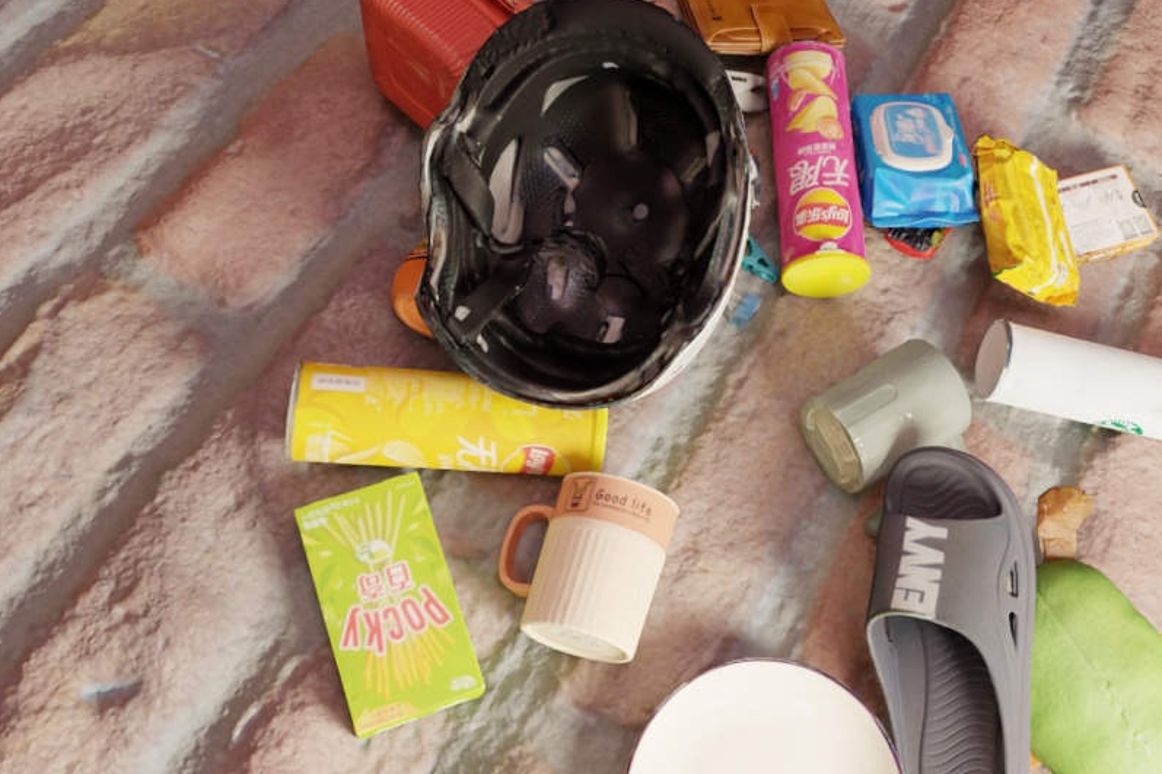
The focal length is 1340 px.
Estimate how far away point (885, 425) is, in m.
0.973
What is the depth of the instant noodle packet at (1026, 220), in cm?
110.2
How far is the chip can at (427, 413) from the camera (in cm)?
93.3
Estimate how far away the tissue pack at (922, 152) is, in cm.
112.4
